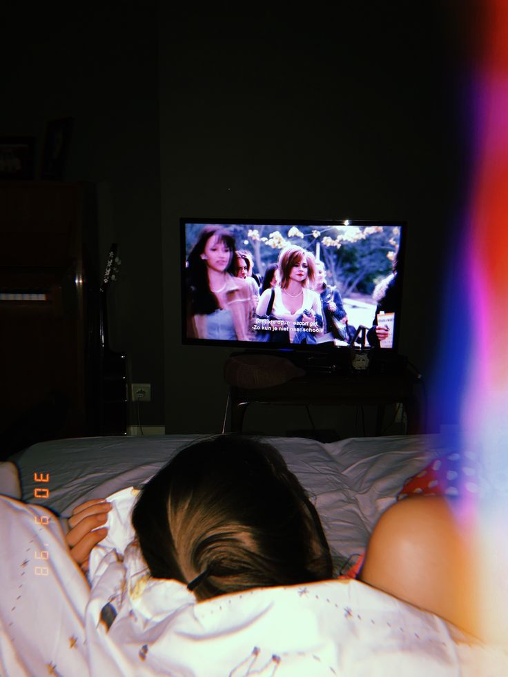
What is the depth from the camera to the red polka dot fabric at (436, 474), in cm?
89.5
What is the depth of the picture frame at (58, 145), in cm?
249.2
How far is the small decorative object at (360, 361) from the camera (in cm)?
224.2
